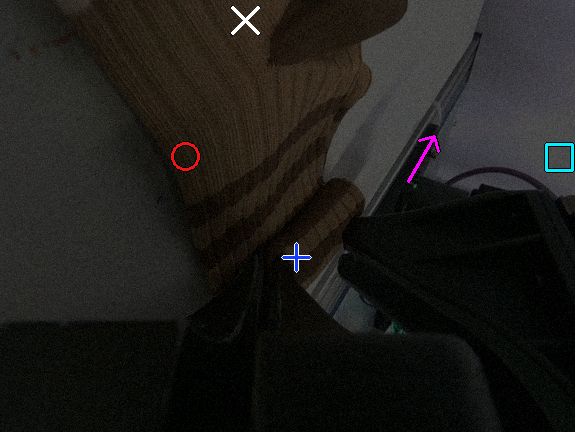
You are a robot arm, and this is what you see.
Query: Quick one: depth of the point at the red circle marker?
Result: It's roughly 0.087 m from the lens.
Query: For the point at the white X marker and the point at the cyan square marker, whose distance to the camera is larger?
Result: the point at the cyan square marker
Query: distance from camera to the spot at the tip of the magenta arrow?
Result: Its depth is about 0.408 m.
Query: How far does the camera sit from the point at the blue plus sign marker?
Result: I'd estimate 0.152 m.
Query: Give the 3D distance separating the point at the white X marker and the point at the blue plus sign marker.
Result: My estimate is 0.096 m.
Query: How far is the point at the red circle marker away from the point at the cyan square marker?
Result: I get 0.648 m.
